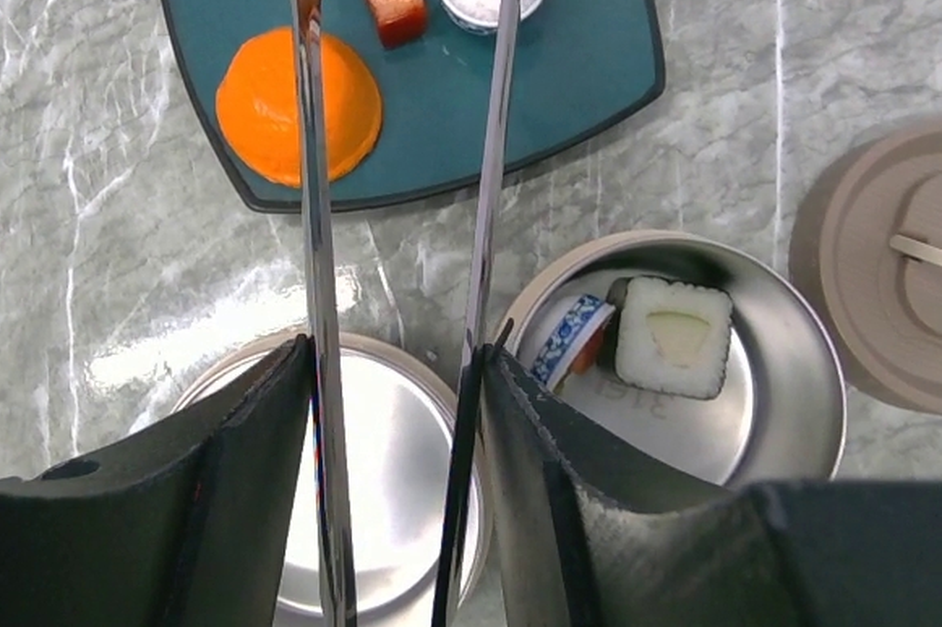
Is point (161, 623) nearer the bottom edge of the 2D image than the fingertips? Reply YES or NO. YES.
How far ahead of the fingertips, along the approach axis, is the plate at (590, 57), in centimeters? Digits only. 14.6
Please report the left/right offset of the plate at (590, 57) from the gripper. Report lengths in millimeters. 71 right
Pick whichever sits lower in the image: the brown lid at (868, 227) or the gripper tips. The gripper tips.
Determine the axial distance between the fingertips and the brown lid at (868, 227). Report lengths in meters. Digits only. 0.094
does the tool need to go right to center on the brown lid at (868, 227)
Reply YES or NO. YES.
